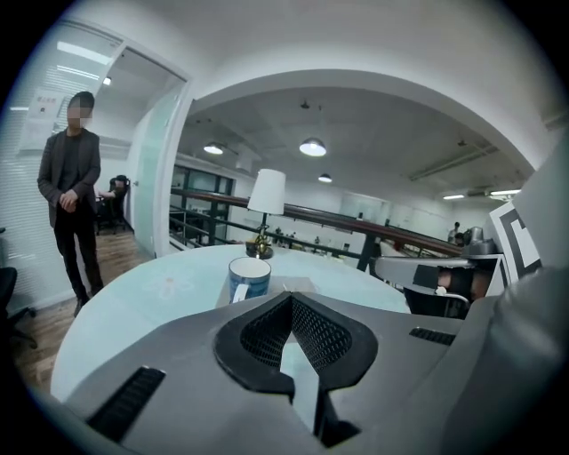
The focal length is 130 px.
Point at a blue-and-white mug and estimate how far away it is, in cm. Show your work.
Location: (250, 279)
Edges: (228, 279), (269, 279)
Size in the image = 269 - 228 = 41 px
Actual size ~ 6.8 cm
Distance = focal length * actual size / size in the image = 130 * 6.8 / 41 = 21.6 cm
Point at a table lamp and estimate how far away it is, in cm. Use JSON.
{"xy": [266, 206], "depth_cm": 51.2}
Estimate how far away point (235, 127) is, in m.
3.154
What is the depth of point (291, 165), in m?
5.106
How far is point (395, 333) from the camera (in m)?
0.043
